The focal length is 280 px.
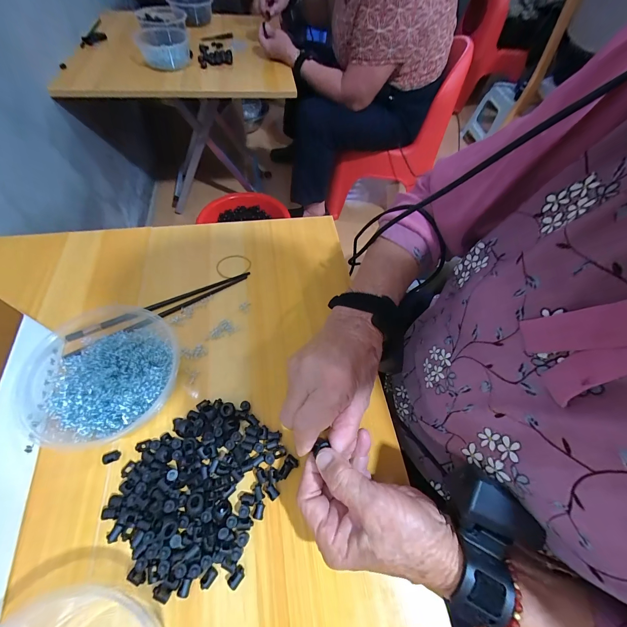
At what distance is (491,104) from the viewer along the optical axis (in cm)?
152.8

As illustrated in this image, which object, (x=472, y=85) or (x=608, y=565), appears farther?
(x=472, y=85)

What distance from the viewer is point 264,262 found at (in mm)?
437

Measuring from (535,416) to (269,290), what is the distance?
1.051 feet

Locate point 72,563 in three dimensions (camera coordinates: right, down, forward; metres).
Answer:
(-0.210, 0.218, 0.246)

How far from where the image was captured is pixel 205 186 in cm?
132.4

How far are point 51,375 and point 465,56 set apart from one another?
122.5cm

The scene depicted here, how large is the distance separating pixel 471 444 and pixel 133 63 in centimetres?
116.7

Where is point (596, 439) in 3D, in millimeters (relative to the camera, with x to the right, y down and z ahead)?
(176, 79, 176)

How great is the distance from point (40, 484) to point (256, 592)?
23.1cm

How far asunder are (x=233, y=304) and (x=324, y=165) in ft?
2.586

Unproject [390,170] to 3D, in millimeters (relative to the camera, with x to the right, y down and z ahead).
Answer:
(285, -529, 1051)

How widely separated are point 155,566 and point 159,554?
0.011 metres

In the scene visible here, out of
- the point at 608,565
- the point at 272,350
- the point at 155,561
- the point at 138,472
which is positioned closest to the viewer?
the point at 608,565

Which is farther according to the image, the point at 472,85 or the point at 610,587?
the point at 472,85

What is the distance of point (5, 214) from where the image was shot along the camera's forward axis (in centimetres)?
55.1

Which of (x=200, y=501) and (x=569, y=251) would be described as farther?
(x=200, y=501)

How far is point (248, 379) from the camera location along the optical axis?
337 millimetres

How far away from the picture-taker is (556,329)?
19.8cm

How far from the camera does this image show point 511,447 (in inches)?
8.90

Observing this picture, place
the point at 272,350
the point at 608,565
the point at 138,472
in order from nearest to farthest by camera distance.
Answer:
the point at 608,565, the point at 138,472, the point at 272,350

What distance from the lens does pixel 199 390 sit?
32.3cm

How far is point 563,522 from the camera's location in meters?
0.197
